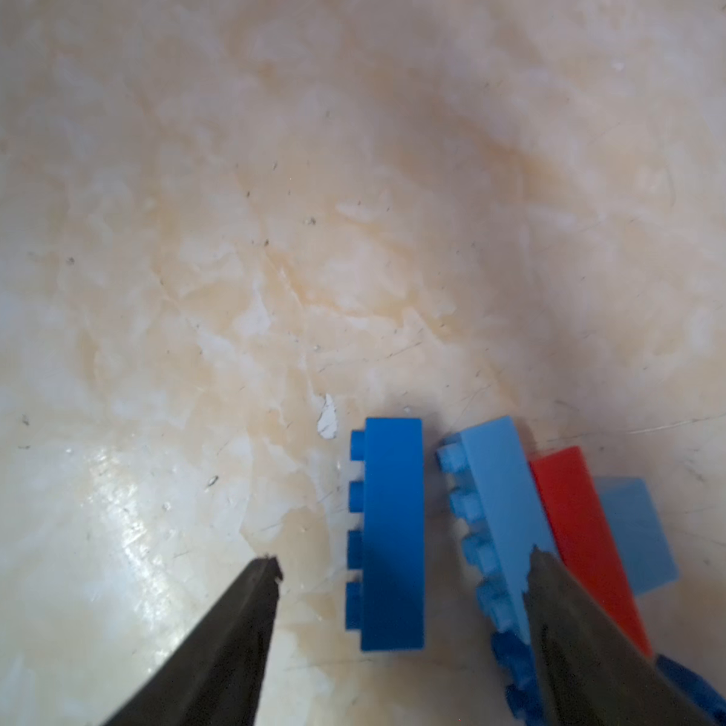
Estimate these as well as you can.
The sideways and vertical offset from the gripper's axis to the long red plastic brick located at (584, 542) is 6.1 centimetres to the right and 2.2 centimetres down.
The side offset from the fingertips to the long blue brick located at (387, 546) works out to 0.4 centimetres to the left.
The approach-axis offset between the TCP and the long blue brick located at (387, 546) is 2.6 centimetres.
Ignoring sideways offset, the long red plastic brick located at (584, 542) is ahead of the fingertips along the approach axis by 3.2 centimetres.
